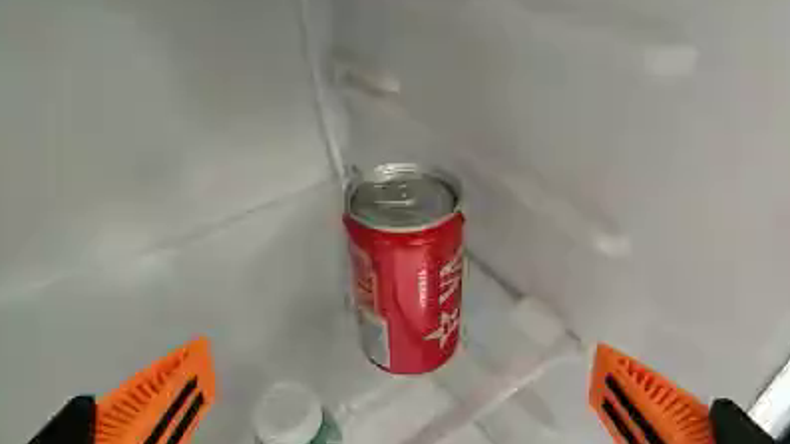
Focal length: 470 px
How broad is the red can at column 404, row 223, in cm? Leave out the unit. 5.1
Between the red can at column 404, row 223 and the fridge, which is further from where the shot was taken? fridge
In the real world, how long is the red can at column 404, row 223, in cm? Leave out the unit. 10.9
Please compute the straight-line distance between the fridge at column 78, row 78 and the red can at column 404, row 223. In cm, please. Leave out the unit. 25.8
